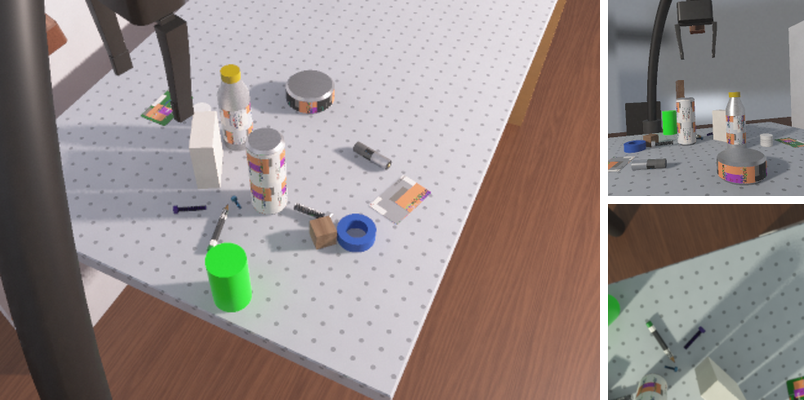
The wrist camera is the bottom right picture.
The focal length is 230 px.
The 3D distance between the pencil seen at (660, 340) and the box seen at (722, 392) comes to thirteen centimetres.
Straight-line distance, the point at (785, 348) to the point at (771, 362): three centimetres.
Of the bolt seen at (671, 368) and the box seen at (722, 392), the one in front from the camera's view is the box.
